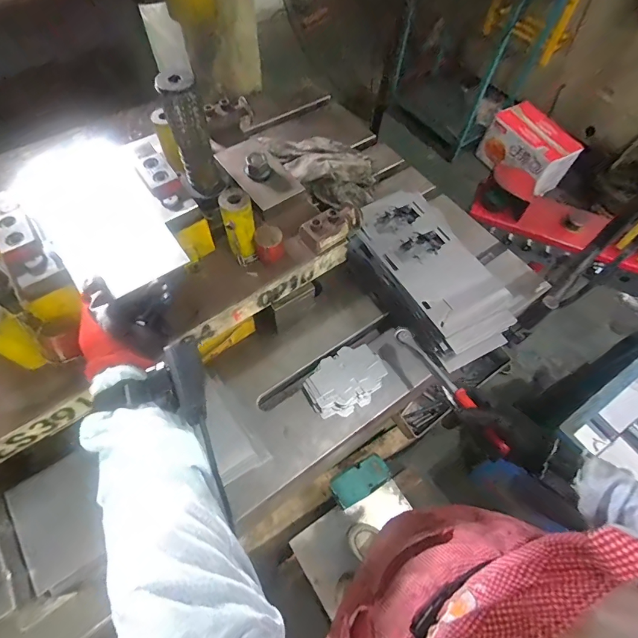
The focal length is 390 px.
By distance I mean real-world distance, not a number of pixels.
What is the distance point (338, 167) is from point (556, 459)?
619 millimetres

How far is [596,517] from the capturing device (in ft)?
1.31

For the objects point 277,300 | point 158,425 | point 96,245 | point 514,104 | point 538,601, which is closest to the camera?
point 538,601

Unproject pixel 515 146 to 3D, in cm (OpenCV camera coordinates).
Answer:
(114.1, -100.1, 224.9)

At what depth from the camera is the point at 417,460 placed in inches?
58.49

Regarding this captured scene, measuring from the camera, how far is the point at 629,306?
51.83 inches

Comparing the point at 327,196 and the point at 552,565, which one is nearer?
the point at 552,565

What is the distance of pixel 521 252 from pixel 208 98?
100.0 cm

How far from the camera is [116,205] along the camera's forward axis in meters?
0.50

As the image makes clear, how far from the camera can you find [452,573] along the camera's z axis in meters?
0.40

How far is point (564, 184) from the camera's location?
7.690 feet

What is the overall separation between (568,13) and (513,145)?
0.64m

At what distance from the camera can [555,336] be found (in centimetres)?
177.6

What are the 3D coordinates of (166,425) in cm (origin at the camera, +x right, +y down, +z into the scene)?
(-12.6, 8.8, 32.1)

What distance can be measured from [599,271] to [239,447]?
3.784 ft

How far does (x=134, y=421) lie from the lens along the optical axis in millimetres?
314

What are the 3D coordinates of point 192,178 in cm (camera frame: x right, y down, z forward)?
(-18.5, -20.5, 56.5)

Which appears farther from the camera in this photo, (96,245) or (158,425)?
(96,245)

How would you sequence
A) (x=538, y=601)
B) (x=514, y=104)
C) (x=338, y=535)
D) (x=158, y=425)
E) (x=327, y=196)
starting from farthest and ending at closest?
(x=514, y=104), (x=338, y=535), (x=327, y=196), (x=158, y=425), (x=538, y=601)

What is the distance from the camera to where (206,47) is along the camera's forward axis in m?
0.84

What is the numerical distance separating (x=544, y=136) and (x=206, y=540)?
106.62 inches

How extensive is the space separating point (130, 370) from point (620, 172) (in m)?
2.63

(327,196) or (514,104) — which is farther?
(514,104)
